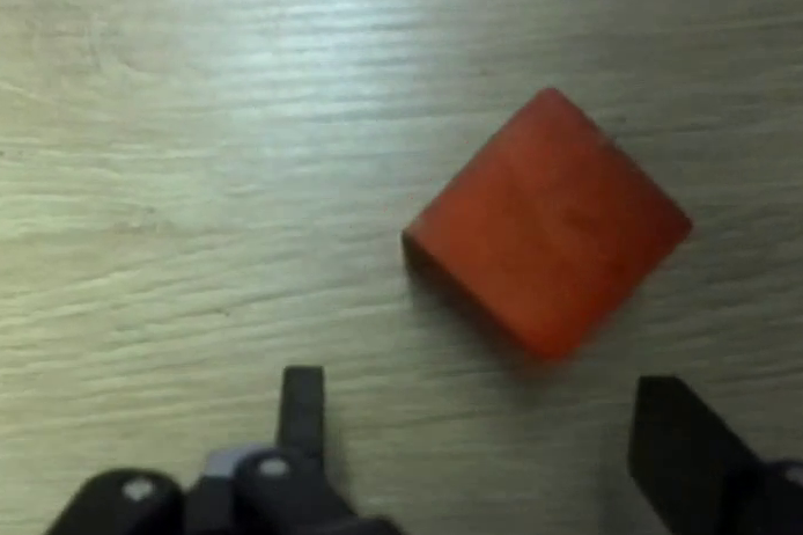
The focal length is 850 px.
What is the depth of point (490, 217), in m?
0.16
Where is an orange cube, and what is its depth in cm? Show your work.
Position in the image: (551, 224)
Opposite edges: (474, 306), (621, 153)
Size in pixels = sqrt((621 - 474)^2 + (306 - 153)^2) = 212 px
Physical size: about 3.9 cm
Distance from the camera = focal length * physical size / size in pixels = 850 * 3.9 / 212 = 15.6 cm
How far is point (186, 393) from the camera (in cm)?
20.8
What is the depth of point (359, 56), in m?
0.20
